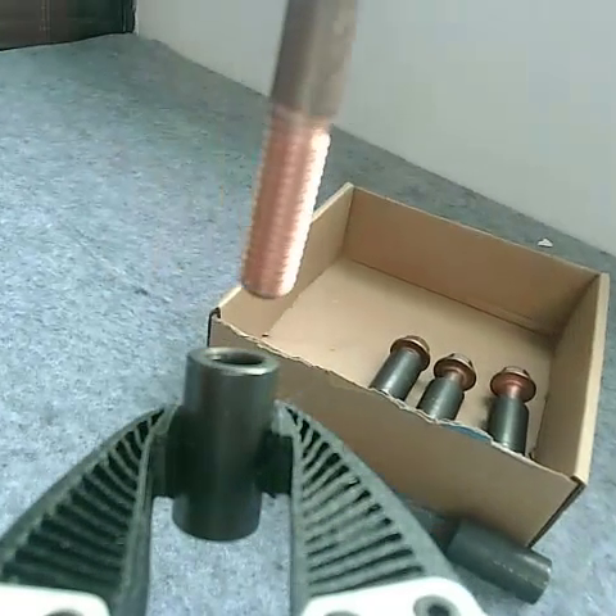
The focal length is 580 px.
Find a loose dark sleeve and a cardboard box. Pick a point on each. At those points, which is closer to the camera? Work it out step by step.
Loose dark sleeve: pixel (496, 556), depth ≈ 21.3 cm
Cardboard box: pixel (567, 386), depth ≈ 26.7 cm
Compare the depths: 21.3 < 26.7
Closer: loose dark sleeve
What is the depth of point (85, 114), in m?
0.517
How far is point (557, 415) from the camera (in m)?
0.261
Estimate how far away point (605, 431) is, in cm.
28.7
